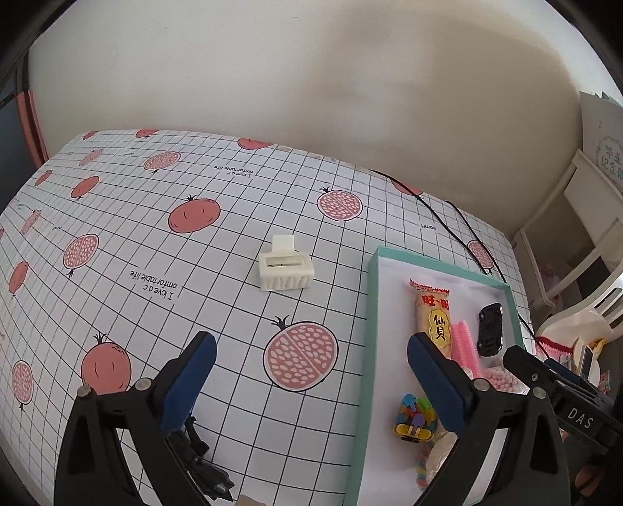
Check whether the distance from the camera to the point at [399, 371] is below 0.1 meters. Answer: no
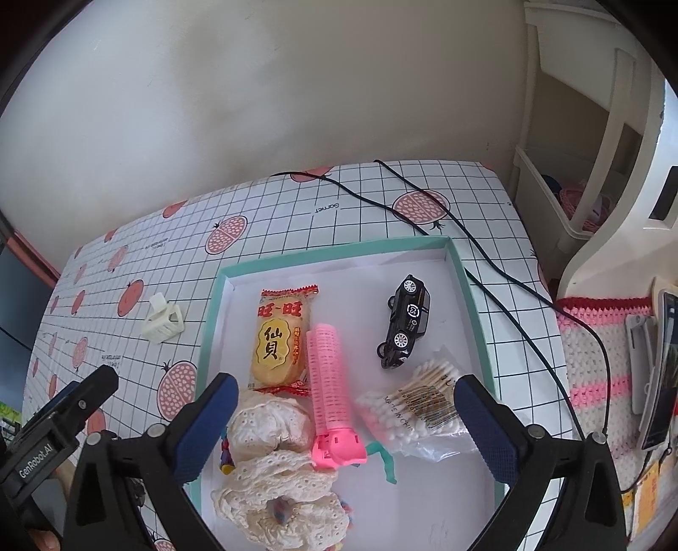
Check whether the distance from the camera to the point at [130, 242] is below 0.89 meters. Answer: yes
